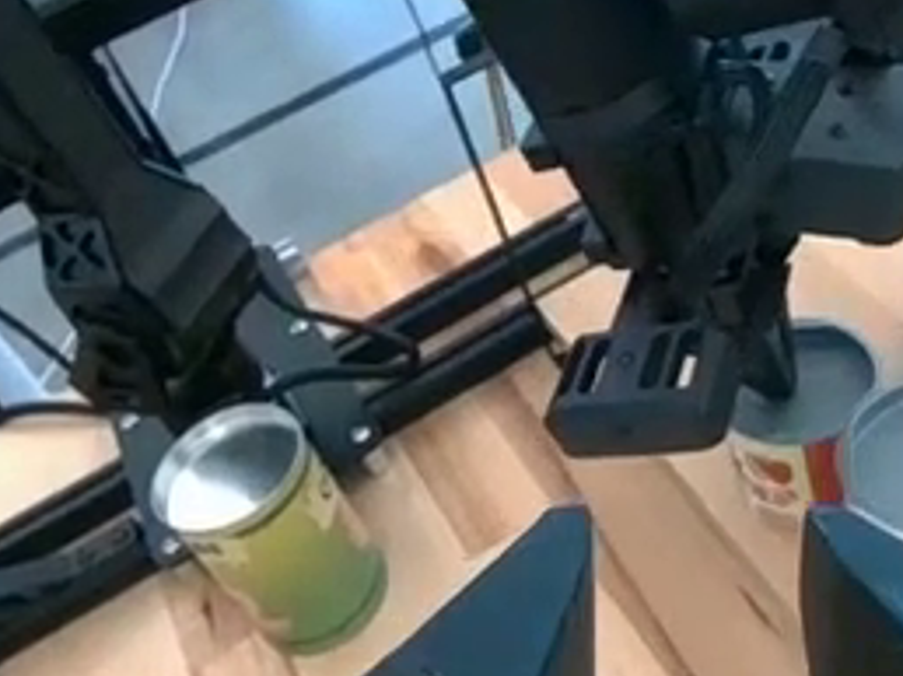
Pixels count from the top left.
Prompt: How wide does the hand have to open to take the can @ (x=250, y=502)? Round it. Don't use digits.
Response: six centimetres

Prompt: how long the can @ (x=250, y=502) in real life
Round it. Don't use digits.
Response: twelve centimetres

